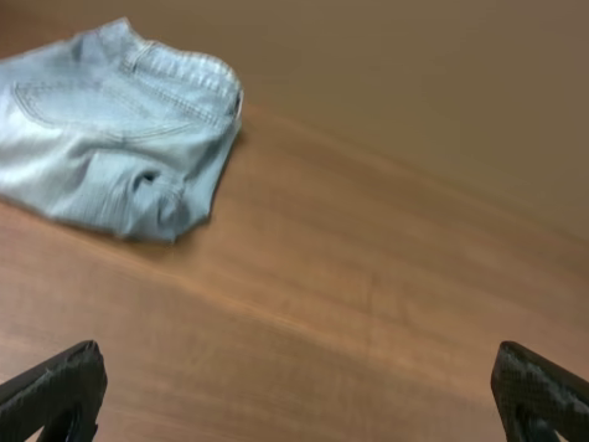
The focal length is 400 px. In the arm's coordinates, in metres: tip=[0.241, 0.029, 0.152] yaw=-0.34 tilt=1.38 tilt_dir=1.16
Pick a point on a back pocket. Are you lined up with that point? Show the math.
Back pocket: at (73, 104)
Spot straight below the gripper: below the picture
Error right in the picture ~ -0.175 m
Error up in the picture ~ 0.301 m
Picture right, in the arm's axes = (cos(yaw), sin(yaw)) = (cos(-0.34), sin(-0.34)) = (0.943, -0.333)
Picture up, in the arm's axes = (-sin(yaw), cos(yaw)) = (0.333, 0.943)
Move = error right * picture right + error up * picture up = -0.175 * (0.943, -0.333) + 0.301 * (0.333, 0.943) = (-0.065, 0.342) m
Target = tip + move = (0.241, 0.029) + (-0.065, 0.342) = (0.176, 0.371) m
Length of the move = sqrt((-0.065)**2 + 0.342**2) = 0.348 m
Lined up (within 0.02 m)? 0.348 >= 0.02, so no
